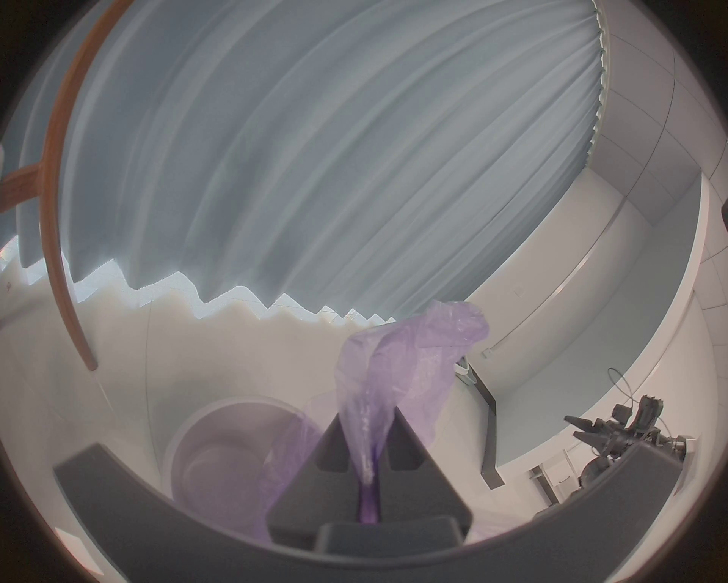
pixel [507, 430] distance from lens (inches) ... 39.4
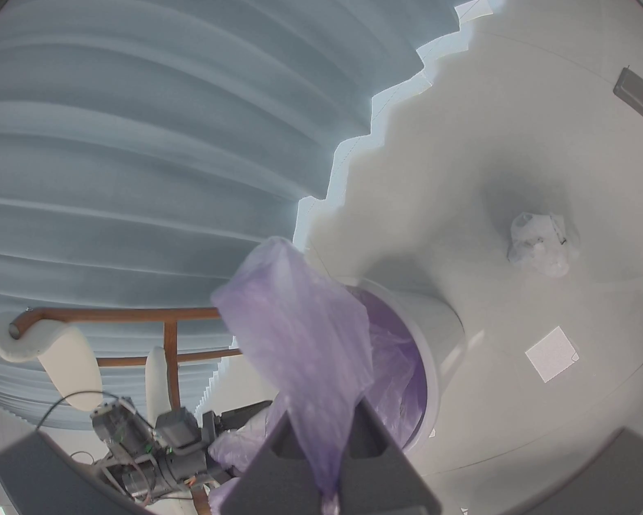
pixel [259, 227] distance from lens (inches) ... 24.0
